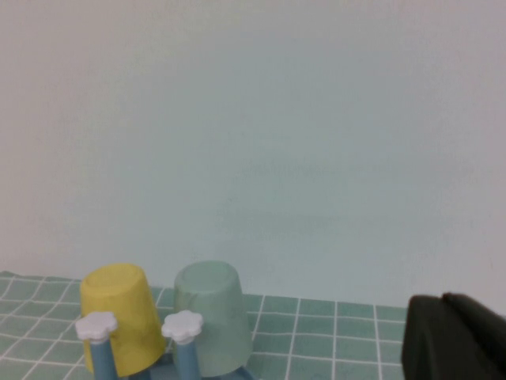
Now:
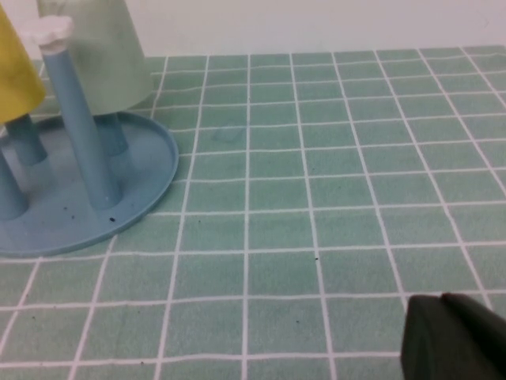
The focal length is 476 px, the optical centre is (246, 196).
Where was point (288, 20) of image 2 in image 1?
[374, 279]
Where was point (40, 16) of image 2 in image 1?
[176, 298]
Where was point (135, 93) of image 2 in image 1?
[238, 359]
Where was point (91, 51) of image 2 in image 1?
[210, 329]
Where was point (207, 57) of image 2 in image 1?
[298, 299]
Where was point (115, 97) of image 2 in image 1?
[222, 364]
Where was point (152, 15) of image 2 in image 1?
[255, 262]
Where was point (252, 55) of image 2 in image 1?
[339, 303]
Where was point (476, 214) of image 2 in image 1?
out of view
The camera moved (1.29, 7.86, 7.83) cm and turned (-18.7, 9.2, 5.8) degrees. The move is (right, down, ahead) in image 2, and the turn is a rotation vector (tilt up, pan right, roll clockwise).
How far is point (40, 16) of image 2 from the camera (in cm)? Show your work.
In image 1: (176, 298)
Lens distortion: small
With the camera's turn undone = (176, 298) rotated by (18.7, -9.2, -5.8) degrees = (100, 152)
Disparity in y = 152 - 16 = 136 px
Pixels from centre = 152 - 196 = -44 px
Depth = (focal length * move down - pixels from centre * move ahead) / disparity = (476 * 7.86 - (-44) * 7.83) / 136 = (3741.36 - (-344.52)) / 136 = 4085.88 / 136 = 30.0 cm
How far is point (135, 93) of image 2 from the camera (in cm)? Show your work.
In image 1: (238, 359)
Lens distortion: small
With the camera's turn undone = (238, 359) rotated by (18.7, -9.2, -5.8) degrees = (171, 202)
Disparity in y = 202 - 93 = 109 px
Pixels from centre = 202 - 196 = 6 px
Depth = (focal length * move down - pixels from centre * move ahead) / disparity = (476 * 7.86 - 6 * 7.83) / 109 = (3741.36 - 46.98) / 109 = 3694.38 / 109 = 33.9 cm
